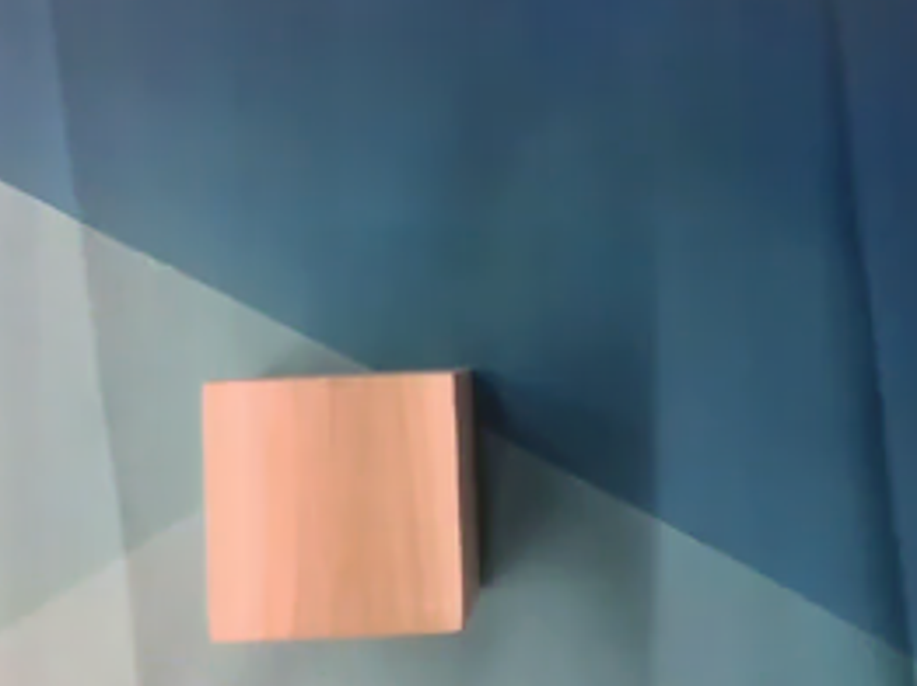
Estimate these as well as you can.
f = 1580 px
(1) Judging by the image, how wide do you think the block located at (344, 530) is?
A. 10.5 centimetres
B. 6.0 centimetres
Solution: B. 6.0 centimetres
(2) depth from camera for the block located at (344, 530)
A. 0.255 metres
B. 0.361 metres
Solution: B. 0.361 metres
